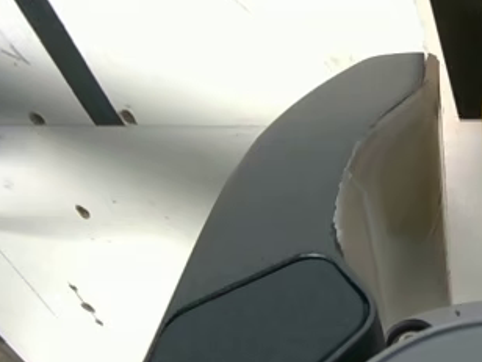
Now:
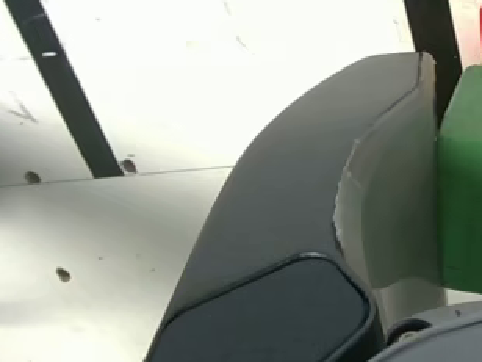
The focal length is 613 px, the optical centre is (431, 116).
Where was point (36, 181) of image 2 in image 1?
[41, 122]
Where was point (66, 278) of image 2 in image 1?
[86, 215]
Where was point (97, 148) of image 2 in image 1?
[93, 95]
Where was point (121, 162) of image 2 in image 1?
[119, 112]
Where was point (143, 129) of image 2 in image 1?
[136, 80]
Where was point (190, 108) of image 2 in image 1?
[181, 62]
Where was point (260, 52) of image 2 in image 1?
[251, 5]
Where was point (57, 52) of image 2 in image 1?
out of view
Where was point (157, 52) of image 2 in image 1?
out of view
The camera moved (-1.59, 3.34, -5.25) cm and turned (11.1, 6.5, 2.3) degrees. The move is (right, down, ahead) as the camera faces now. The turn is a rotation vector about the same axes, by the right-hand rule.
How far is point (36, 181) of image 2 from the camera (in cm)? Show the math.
In image 1: (41, 122)
Lens distortion: too large to triangulate
Estimated depth ≈ 33.0 cm
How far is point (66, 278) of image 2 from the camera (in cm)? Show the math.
In image 1: (86, 215)
Lens distortion: too large to triangulate
Estimated depth ≈ 36.1 cm
